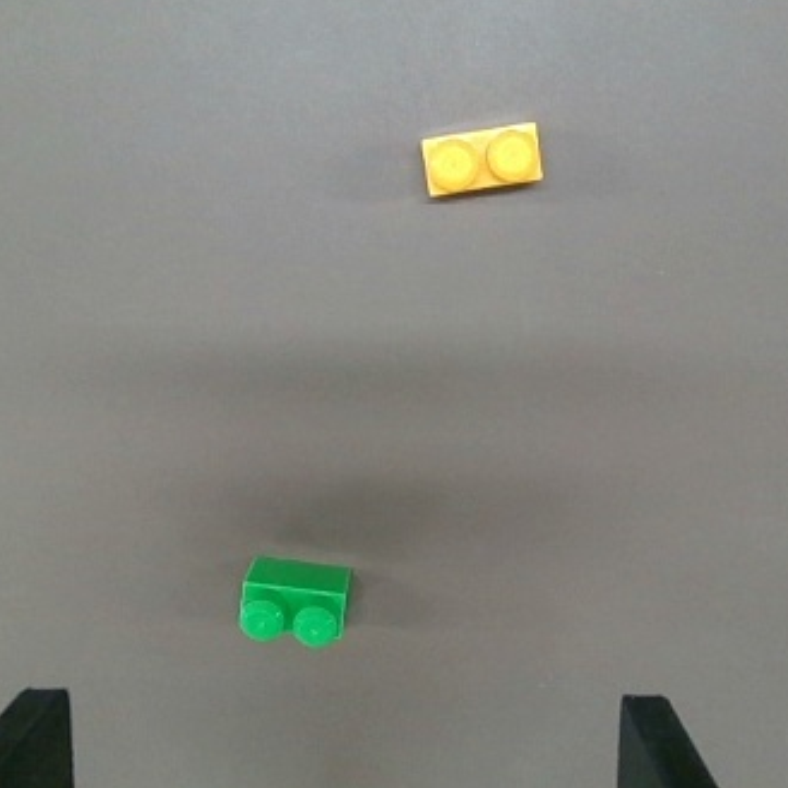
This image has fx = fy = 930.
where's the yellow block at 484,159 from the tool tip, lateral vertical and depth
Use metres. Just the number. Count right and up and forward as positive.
[0.051, 0.143, 0.362]

